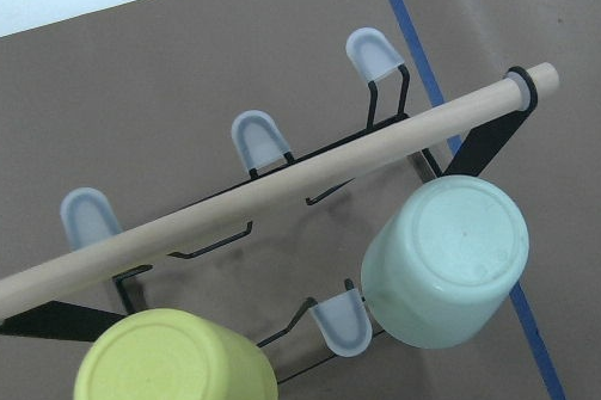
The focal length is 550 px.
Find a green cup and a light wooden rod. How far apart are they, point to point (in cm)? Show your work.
Green cup: pixel (448, 263), depth: about 23.0 cm
Light wooden rod: pixel (270, 194), depth: about 20.9 cm
Offset across the image: about 7.6 cm
Depth offset = 23.0 - 20.9 = 2.1 cm
Straight-line distance = sqrt(offset across the image^2 + depth offset^2) = sqrt(7.6^2 + 2.1^2) = 7.9 cm
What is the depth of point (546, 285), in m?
0.39
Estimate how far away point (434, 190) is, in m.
0.24
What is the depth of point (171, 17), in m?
0.42
